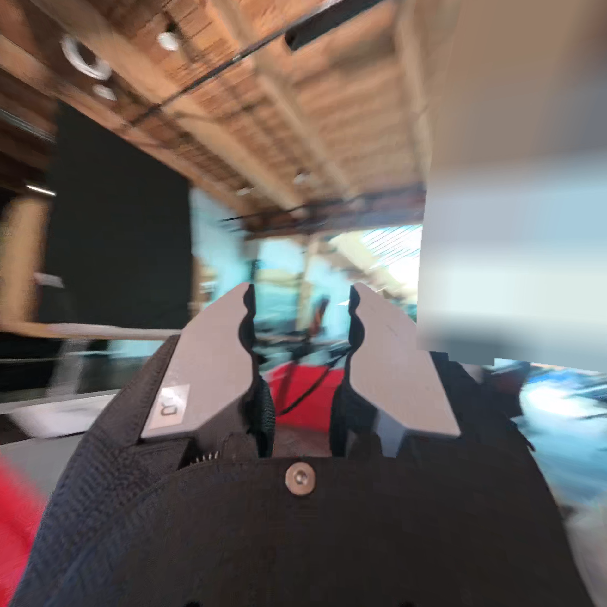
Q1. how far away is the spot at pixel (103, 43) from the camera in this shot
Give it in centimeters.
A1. 232 cm.

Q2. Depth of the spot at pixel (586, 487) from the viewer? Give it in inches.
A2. 67 in.

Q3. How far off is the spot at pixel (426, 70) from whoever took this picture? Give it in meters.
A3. 2.39 m.

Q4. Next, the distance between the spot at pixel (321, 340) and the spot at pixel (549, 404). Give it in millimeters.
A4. 3319 mm.

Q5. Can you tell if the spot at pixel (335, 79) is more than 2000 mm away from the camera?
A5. Yes.

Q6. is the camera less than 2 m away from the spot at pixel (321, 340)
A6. No.

